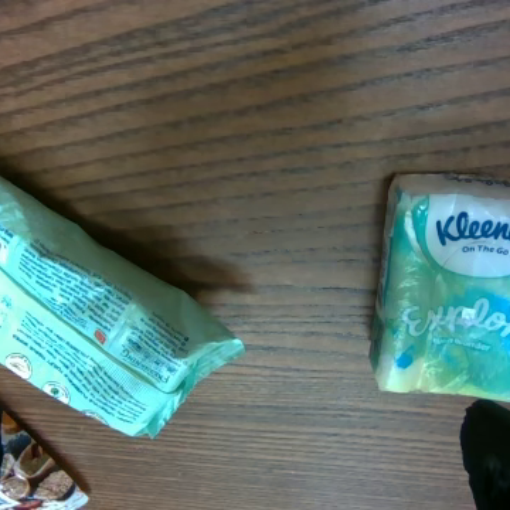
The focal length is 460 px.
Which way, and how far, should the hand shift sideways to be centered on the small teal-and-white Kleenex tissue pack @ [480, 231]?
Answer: 0.070m to the right, roughly.
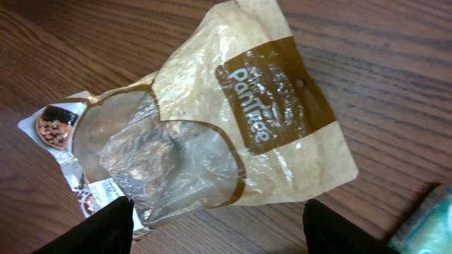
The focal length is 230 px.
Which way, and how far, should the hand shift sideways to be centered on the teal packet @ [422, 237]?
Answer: 0.118m to the right, roughly.
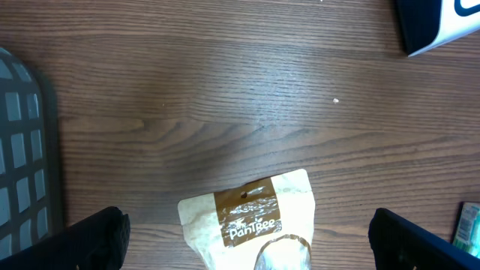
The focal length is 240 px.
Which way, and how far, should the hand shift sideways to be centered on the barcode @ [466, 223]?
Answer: 0.281m to the right, roughly.
